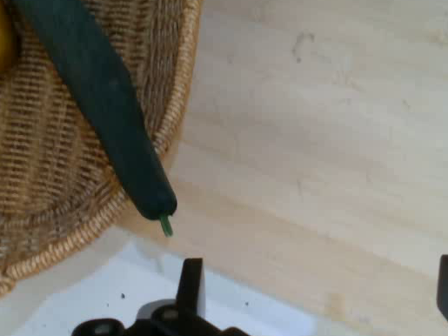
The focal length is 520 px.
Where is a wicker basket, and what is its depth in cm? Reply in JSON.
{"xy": [37, 252], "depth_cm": 29.7}
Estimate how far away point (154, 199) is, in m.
0.27
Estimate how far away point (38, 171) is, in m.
0.36
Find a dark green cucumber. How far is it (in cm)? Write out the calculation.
Position in the image: (99, 86)
Edges: (79, 107), (130, 77)
Size in pixels = √((130 − 79)² + (107 − 77)²) = 59 px
True size ≈ 3.1 cm
Distance from the camera = focal length × true size / size in pixels = 520 × 3.1 / 59 = 27.3 cm
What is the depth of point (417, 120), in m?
0.34
